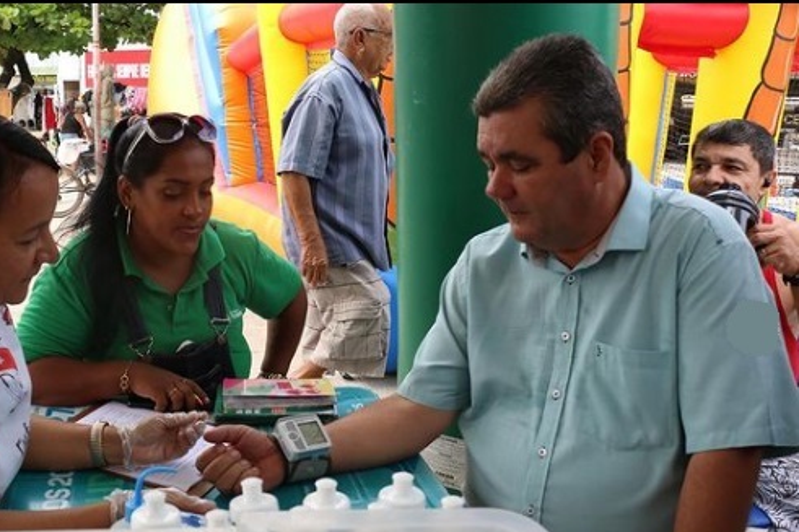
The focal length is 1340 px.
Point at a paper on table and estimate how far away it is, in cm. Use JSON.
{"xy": [170, 469], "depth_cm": 172.9}
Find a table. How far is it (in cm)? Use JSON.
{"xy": [287, 493], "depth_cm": 172.8}
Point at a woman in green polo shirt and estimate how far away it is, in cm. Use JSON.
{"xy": [158, 283], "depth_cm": 208.4}
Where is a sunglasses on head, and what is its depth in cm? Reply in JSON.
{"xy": [171, 130], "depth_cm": 210.8}
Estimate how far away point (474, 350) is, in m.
1.757
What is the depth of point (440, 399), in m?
1.794
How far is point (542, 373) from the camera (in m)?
1.697
